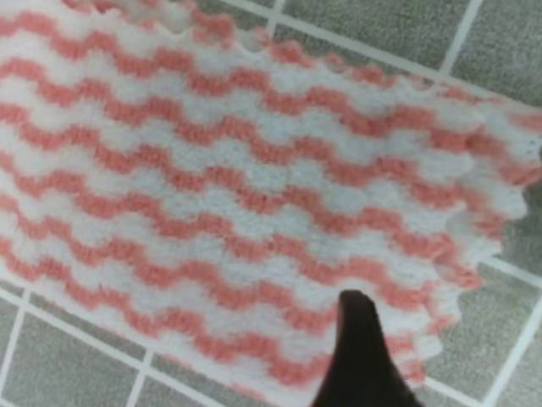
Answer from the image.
Say how much deeper pixel (197, 393) sits than pixel (423, 156). Measure in inches. Round it.
1 inch

depth from camera for pixel (516, 312)
Measure in inches. Round it.
5 inches

how far apart pixel (197, 393) and pixel (423, 156)
Measure in inches. Round it.
4 inches

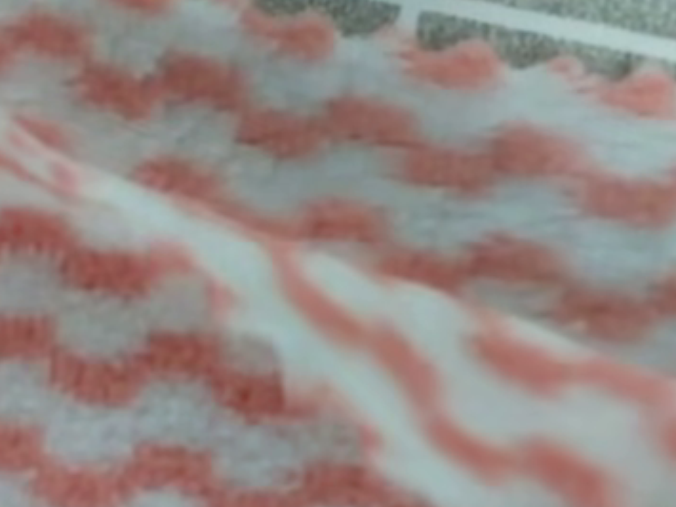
depth from camera for pixel (139, 342)
Measure in inches. Round it.
6 inches

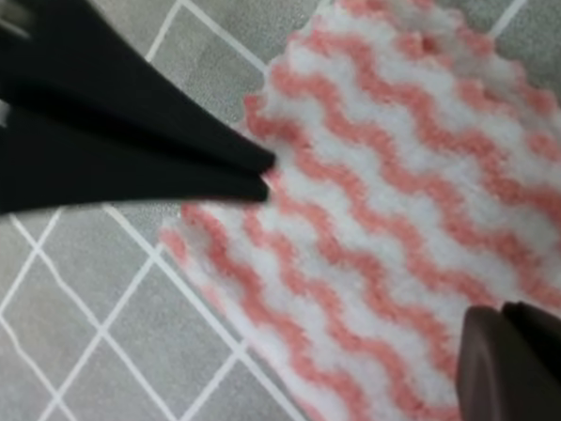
depth from camera for pixel (207, 13)
Measure in inches. Round it.
8 inches

